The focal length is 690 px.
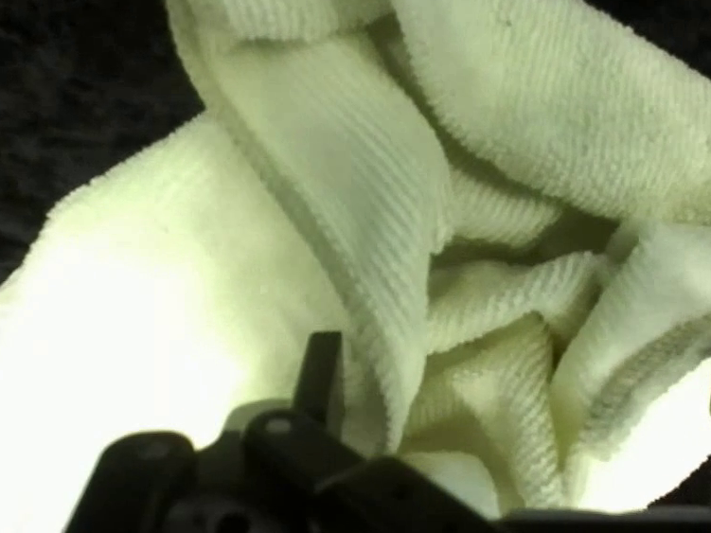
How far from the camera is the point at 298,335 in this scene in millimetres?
159

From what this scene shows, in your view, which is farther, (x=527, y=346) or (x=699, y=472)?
(x=699, y=472)

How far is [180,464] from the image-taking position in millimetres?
106

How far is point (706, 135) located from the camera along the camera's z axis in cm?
15.2

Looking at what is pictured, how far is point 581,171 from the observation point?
153 mm

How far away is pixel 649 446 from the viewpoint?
0.174m

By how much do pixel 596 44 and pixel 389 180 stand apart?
5.5 centimetres

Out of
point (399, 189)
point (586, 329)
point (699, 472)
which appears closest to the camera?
point (399, 189)

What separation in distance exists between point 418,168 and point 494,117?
0.021 meters

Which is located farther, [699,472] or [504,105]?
[699,472]

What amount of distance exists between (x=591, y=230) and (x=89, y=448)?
141mm

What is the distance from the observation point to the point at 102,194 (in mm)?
166

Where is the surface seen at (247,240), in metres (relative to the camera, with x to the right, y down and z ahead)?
(-0.024, -0.006, 0.159)

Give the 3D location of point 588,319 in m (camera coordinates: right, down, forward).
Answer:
(0.057, 0.013, 0.168)

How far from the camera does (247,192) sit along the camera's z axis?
158 millimetres

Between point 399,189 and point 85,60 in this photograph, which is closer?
point 399,189

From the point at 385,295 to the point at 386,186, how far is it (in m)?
0.022

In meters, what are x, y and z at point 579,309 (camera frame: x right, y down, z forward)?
(0.056, 0.011, 0.169)

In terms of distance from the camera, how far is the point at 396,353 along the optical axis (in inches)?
5.69

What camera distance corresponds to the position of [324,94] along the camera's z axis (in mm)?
143

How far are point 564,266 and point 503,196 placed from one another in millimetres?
23

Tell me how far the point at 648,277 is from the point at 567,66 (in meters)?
0.052

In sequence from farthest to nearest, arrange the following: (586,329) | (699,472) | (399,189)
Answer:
(699,472)
(586,329)
(399,189)
